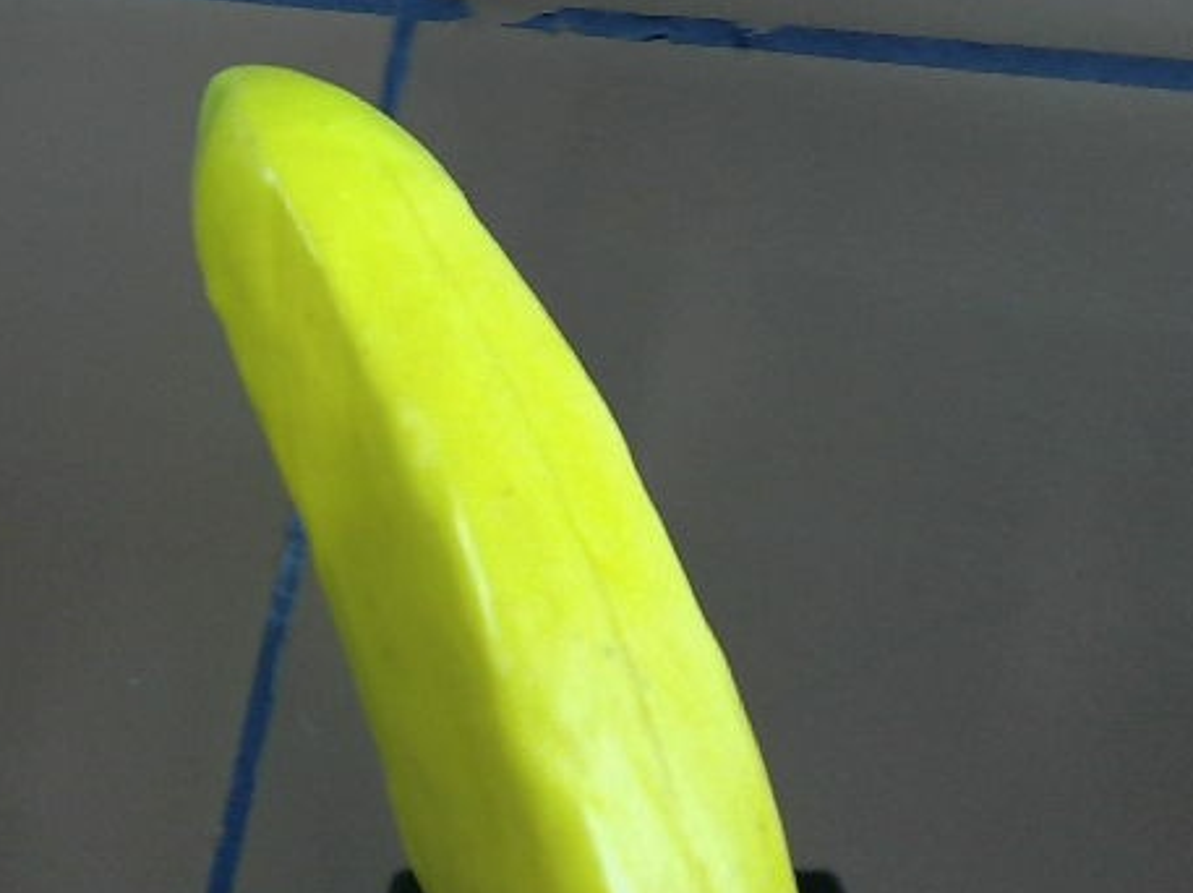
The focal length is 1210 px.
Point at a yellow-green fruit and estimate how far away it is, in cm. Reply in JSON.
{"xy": [549, 698], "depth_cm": 11.8}
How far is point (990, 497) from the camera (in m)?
0.371
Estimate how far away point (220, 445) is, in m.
0.454
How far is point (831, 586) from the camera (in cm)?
38.1
